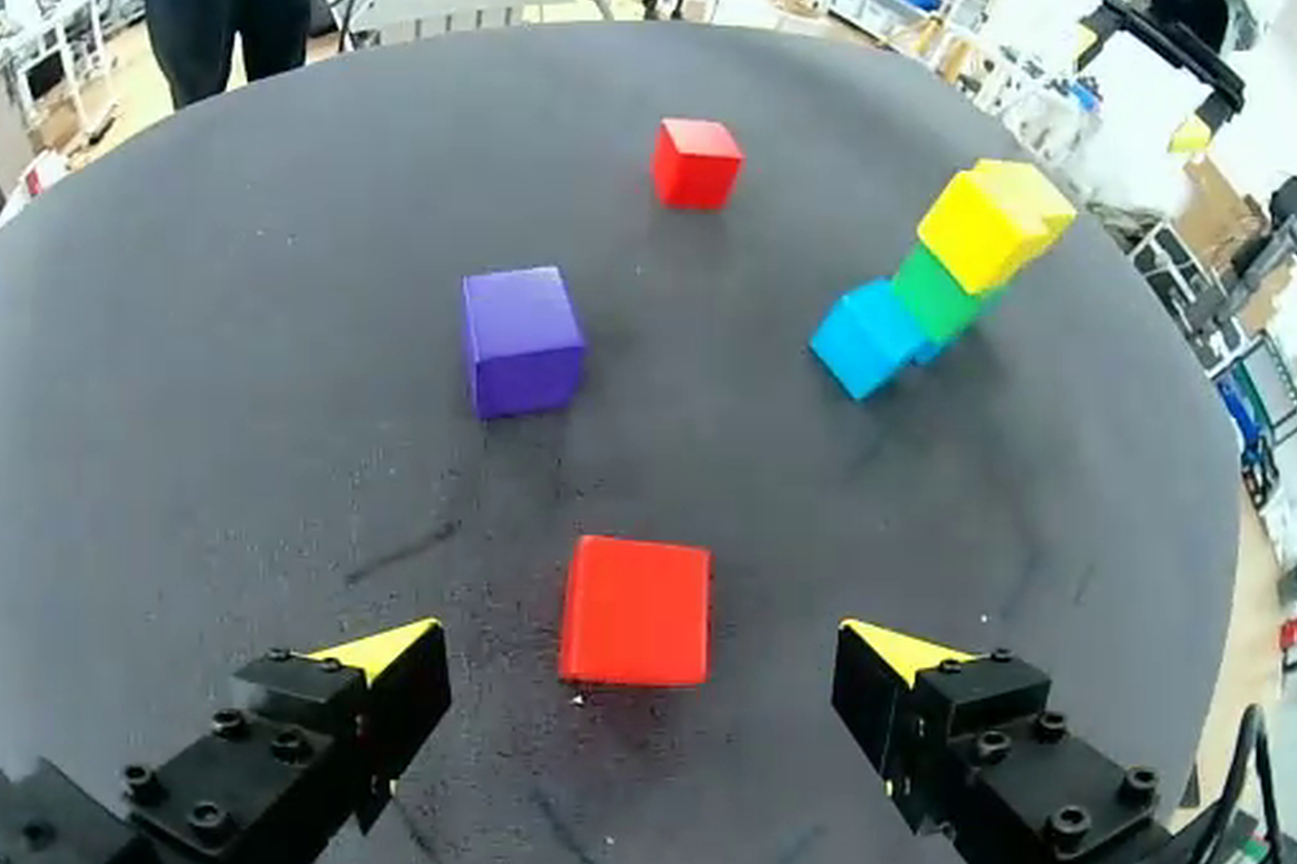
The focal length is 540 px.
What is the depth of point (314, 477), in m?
0.13
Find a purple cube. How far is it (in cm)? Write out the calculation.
Position in the image: (521, 340)
Opposite edges: (464, 348), (581, 336)
Span in the image = sqrt((581 - 464)^2 + (348 - 336)^2) = 118 px
Actual span ≈ 3.0 cm
Depth = focal length * actual span / span in the image = 540 * 3.0 / 118 = 13.7 cm
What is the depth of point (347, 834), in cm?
8.7
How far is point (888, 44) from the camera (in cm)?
344.5
